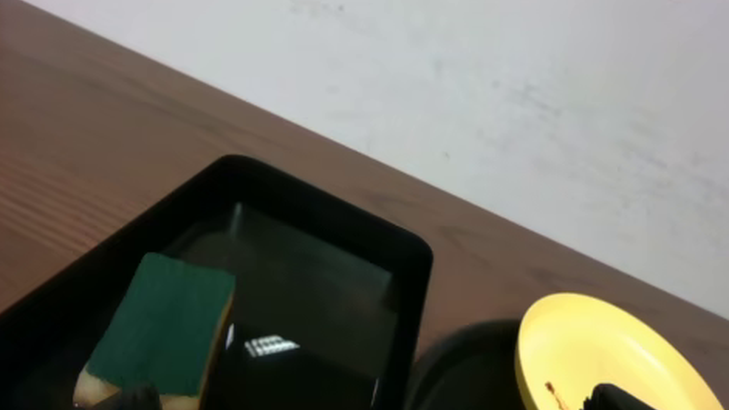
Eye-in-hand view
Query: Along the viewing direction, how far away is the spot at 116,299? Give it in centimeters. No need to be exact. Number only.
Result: 30
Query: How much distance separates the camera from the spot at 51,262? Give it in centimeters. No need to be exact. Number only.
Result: 30
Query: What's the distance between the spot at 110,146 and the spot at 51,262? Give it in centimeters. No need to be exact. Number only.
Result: 16
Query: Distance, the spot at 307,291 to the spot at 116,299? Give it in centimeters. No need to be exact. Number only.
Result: 13
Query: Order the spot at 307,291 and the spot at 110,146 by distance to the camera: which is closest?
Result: spot at 307,291
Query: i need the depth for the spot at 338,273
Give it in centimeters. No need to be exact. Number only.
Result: 40
